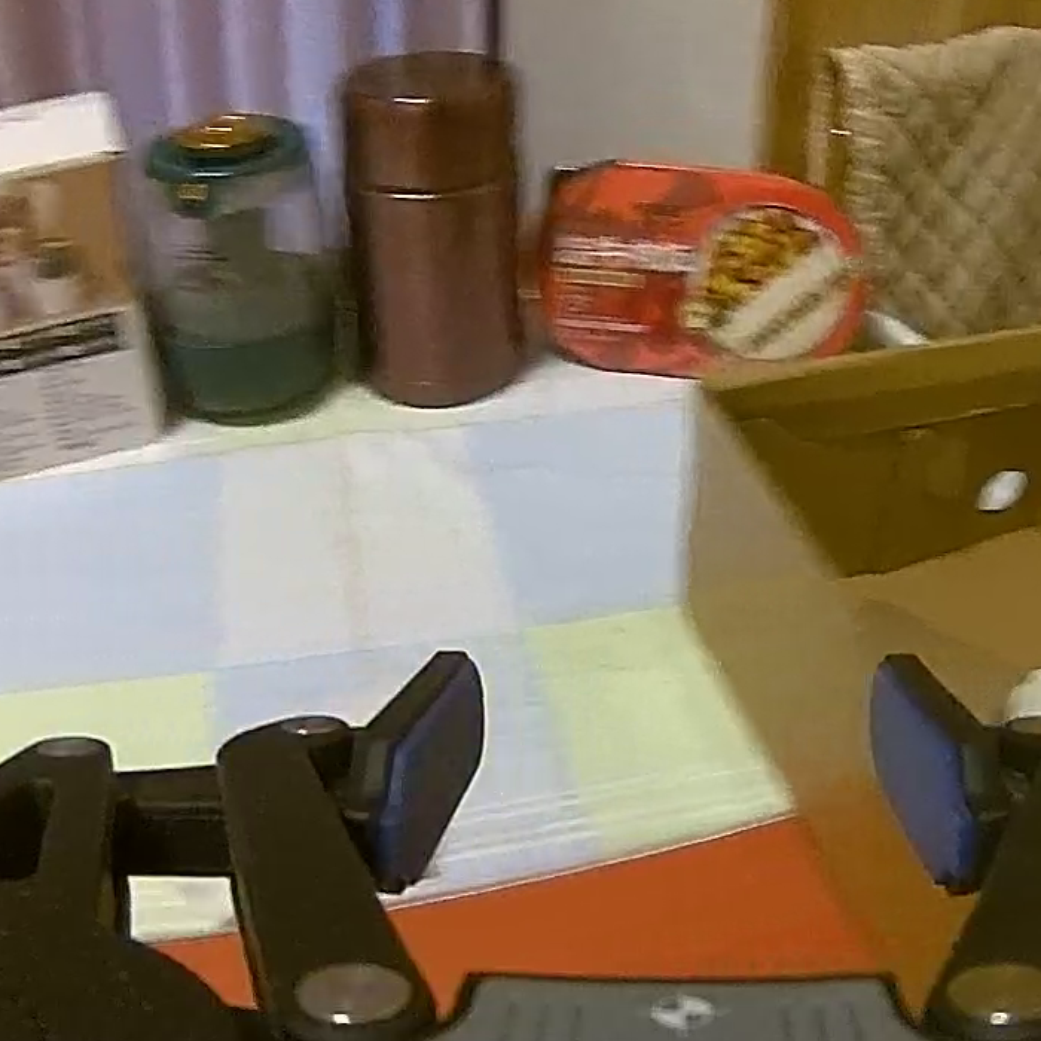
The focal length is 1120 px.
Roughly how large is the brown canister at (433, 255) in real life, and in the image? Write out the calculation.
True size: about 20.6 cm
Edges: (427, 54), (439, 405)
Size in pixels = sqrt((439 - 427)^2 + (405 - 54)^2) = 351 px
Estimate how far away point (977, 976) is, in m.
0.062
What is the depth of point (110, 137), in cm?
52.4
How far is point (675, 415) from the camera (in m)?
0.666
